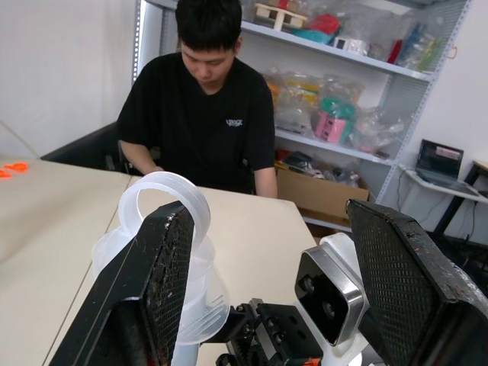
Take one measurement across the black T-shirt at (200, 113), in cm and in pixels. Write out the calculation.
Actual span: about 48.6 cm
Edges: (134, 83), (273, 148)
Span in the image = sqrt((273 - 134)^2 + (148 - 83)^2) = 153 px
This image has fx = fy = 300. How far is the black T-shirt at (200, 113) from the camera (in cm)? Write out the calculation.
Distance from the camera = focal length * actual span / span in the image = 300 * 48.6 / 153 = 95.3 cm
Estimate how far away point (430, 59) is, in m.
1.511
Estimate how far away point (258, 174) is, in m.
1.015
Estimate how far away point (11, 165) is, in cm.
59.5
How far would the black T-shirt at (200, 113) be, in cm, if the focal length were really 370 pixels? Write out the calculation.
Distance from the camera = focal length * actual span / span in the image = 370 * 48.6 / 153 = 117.5 cm
